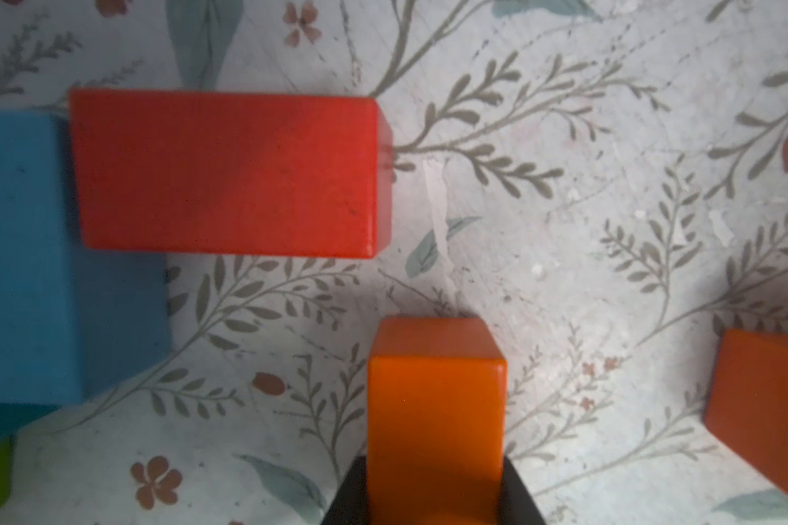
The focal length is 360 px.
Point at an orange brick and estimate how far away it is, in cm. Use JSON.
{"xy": [436, 389], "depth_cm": 7.4}
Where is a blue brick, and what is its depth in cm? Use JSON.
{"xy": [0, 259], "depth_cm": 7.2}
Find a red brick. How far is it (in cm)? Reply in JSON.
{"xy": [228, 175], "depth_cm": 6.9}
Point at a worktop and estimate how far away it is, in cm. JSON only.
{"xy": [558, 259], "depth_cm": 9.9}
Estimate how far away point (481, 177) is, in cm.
9.6
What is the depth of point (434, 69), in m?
0.09
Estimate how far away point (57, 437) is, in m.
0.11
